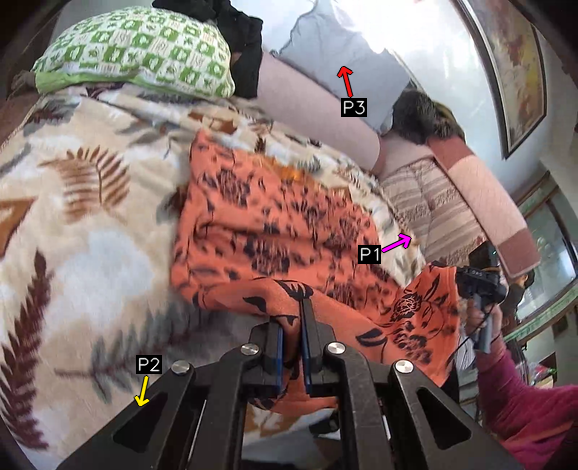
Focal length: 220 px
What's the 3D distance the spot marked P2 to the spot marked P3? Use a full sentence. The Euclidean distance from the spot marked P2 to the spot marked P3 measures 96.2 cm.
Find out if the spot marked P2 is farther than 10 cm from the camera no
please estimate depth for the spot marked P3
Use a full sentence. The depth of the spot marked P3 is 61.4 cm.
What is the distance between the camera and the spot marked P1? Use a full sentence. The spot marked P1 sits 75.4 cm from the camera.
